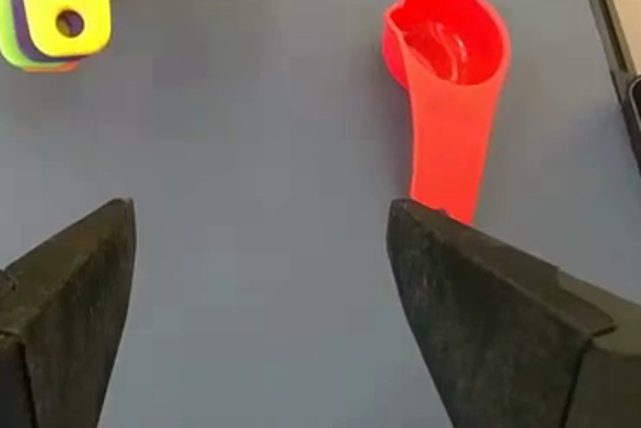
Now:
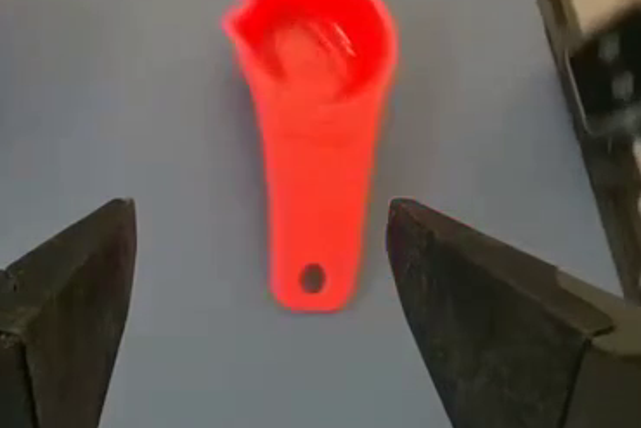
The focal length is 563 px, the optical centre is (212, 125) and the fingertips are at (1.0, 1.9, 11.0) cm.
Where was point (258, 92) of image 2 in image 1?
[407, 69]
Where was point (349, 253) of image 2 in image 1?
[467, 219]
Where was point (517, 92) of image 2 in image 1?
[587, 113]
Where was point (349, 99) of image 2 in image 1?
[476, 86]
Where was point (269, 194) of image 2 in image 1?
[410, 152]
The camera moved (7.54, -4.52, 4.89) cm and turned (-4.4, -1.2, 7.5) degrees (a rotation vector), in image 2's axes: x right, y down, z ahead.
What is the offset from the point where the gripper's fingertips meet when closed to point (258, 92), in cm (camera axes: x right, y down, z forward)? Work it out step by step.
Match in image 1: (407, 69)
Lens distortion: small
With the camera's turn undone = (407, 69) rotated by (4.4, 1.2, -7.5) degrees = (411, -2)
Shift in x = 411 − 258 = 153 px
Pixels from centre = 411 − 212 = 199 px
Depth = (focal length × move right − pixels from centre × move ahead) / shift = (563 × 7.54 − 199 × 4.89) / 153 = (4245.02 − 973.11) / 153 = 3271.91 / 153 = 21.4 cm
Right of the camera = (x − centre x) × depth / focal length = (258 − 212) × 21.4 / 563 = 1.7 cm
Down from the camera = (y − centre y) × depth / focal length = (92 − 125) × 21.4 / 563 = -1.3 cm
From the fingertips = (right, down, depth) − fingertips = (1.7, -1.3, 21.4) − (1.0, 1.9, 11.0) = (0.7, -3.2, 10.4) cm
Between the fingers? no
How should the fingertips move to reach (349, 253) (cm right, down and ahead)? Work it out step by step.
Match in image 1: (467, 219)
Lens distortion: small
With the camera's turn undone = (467, 219) rotated by (4.4, 1.2, -7.5) degrees = (487, 141)
Shift in x = 487 − 349 = 138 px
Pixels from centre = 487 − 212 = 275 px
Depth = (focal length × move right − pixels from centre × move ahead) / shift = (563 × 7.54 − 275 × 4.89) / 138 = (4245.02 − 1344.75) / 138 = 2900.27 / 138 = 21.0 cm
Right of the camera = (x − centre x) × depth / focal length = (349 − 212) × 21.0 / 563 = 5.1 cm
Down from the camera = (y − centre y) × depth / focal length = (253 − 125) × 21.0 / 563 = 4.8 cm
From the fingertips = (right, down, depth) − fingertips = (5.1, 4.8, 21.0) − (1.0, 1.9, 11.0) = (4.1, 2.9, 10.0) cm
Between the fingers? no
